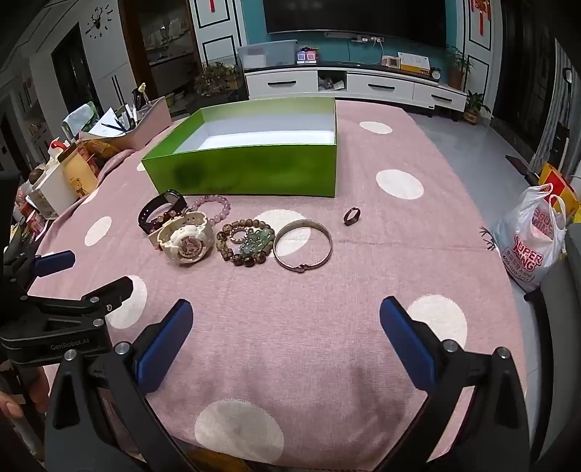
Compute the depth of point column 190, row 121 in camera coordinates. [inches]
I'd say 14.5 inches.

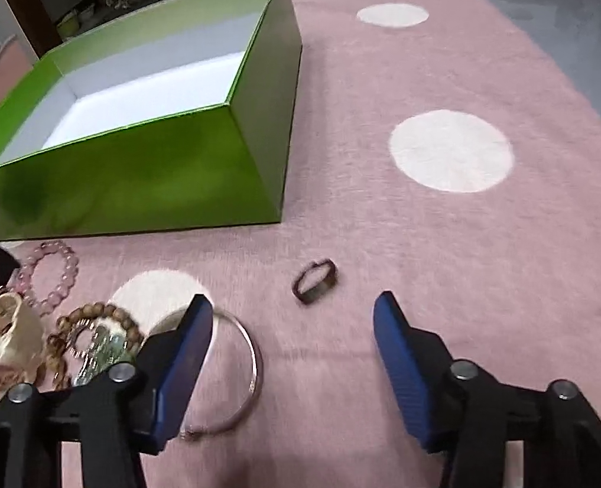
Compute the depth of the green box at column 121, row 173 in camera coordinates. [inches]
I'd say 6.2 inches.

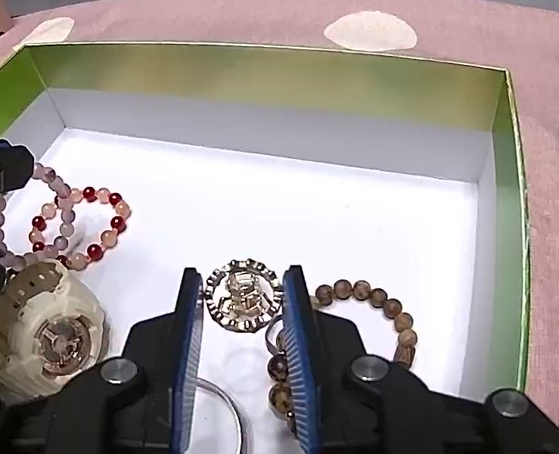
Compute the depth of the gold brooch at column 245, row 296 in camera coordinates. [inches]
I'd say 5.3 inches.

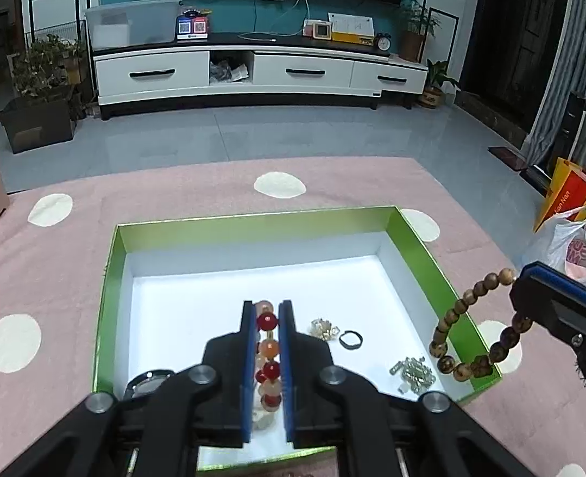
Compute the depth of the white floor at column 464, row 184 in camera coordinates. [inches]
I'd say 59.1 inches.

